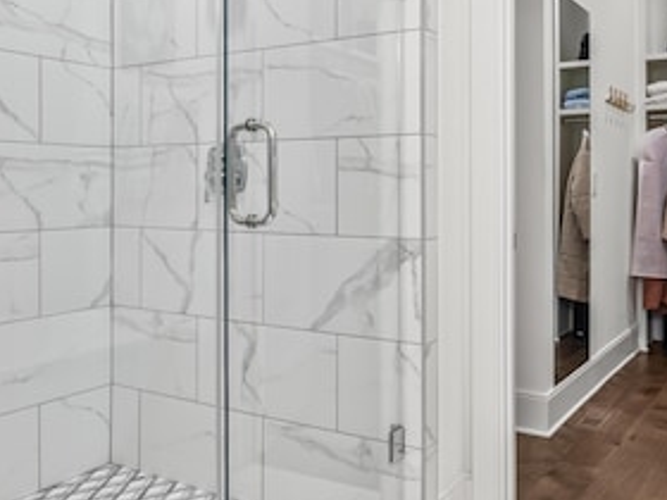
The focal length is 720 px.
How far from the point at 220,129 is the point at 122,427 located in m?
1.12

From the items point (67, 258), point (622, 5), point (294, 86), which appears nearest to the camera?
point (294, 86)

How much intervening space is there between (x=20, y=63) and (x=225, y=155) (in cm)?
89

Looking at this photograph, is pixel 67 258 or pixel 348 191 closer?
pixel 348 191

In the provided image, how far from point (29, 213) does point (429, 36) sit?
137cm

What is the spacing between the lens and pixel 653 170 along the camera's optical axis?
395 centimetres

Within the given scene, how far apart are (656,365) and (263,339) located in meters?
2.83

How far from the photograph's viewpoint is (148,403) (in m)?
2.47

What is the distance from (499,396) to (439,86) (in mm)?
916

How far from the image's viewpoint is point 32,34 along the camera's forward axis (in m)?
2.33

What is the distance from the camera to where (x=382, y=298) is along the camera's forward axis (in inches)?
79.0

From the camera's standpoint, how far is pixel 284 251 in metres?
1.93

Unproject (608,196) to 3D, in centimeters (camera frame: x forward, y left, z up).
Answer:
(361, -144, 28)

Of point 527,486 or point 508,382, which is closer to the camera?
point 508,382

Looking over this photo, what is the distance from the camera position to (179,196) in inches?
91.1

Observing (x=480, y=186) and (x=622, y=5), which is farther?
(x=622, y=5)

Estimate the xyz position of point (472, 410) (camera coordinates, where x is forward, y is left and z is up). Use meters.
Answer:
(2.15, -0.42, -0.47)

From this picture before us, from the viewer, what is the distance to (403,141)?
1977 millimetres

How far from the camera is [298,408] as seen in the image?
1.99 m

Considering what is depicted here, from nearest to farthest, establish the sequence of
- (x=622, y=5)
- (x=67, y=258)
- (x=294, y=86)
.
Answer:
(x=294, y=86) → (x=67, y=258) → (x=622, y=5)

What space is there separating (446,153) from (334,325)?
0.58 metres

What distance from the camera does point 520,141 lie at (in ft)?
9.96

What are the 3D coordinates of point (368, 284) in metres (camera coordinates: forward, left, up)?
(2.00, -0.10, -0.09)
